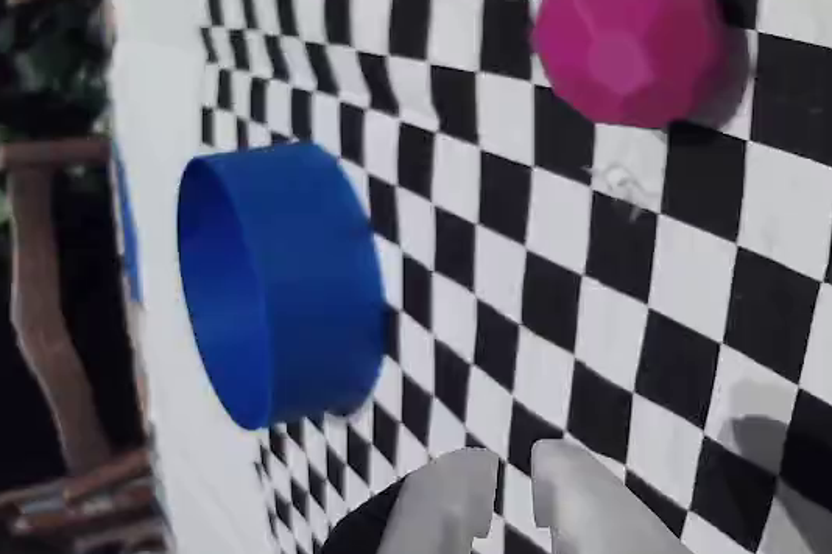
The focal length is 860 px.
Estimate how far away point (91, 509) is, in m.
1.209
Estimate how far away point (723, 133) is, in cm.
14.6
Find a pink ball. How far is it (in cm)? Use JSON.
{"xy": [628, 30], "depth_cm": 12.3}
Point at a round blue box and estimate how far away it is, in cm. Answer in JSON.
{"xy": [276, 241], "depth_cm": 25.3}
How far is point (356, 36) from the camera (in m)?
0.241
